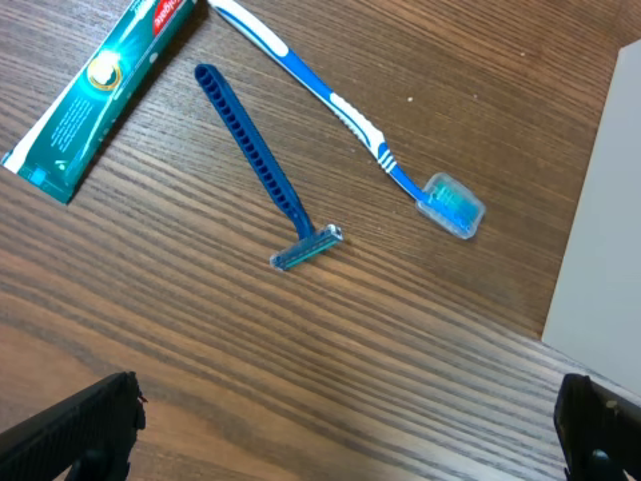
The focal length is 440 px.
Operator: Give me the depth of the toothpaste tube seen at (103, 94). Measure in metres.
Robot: The distance between the lens and the toothpaste tube seen at (103, 94) is 0.219 m.
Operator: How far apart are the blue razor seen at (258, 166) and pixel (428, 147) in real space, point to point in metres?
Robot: In the real scene, the blue razor seen at (258, 166) and pixel (428, 147) are separated by 0.095 m, point to point.
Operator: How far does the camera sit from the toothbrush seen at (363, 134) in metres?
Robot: The toothbrush seen at (363, 134) is at a depth of 0.232 m.
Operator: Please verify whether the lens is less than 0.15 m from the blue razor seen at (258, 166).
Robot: no
